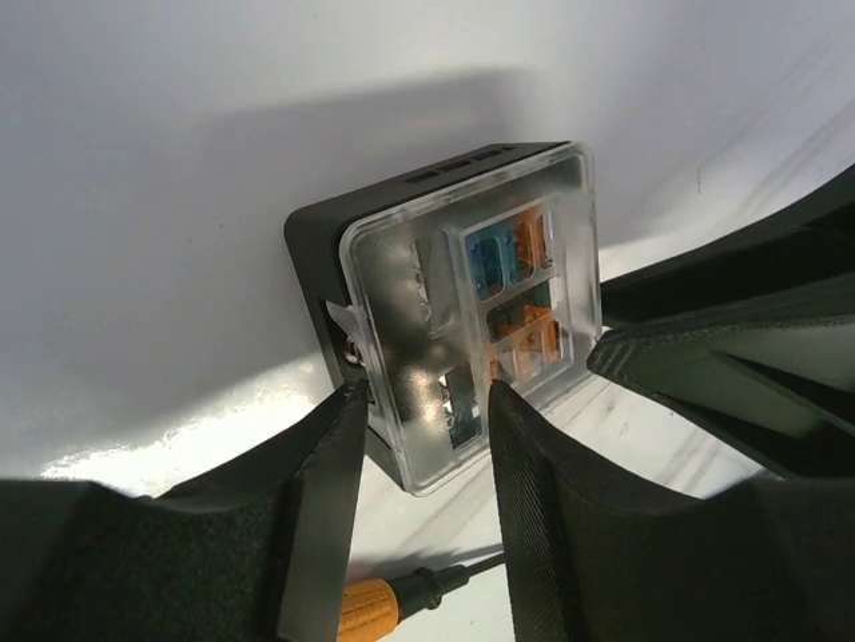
- my fingertips and the fuse box seen at (454, 268): how far apart?
- approximately 1.4 in
- How big is the gap between the gripper tips and the screwdriver seen at (368, 609)?
- approximately 3.6 in
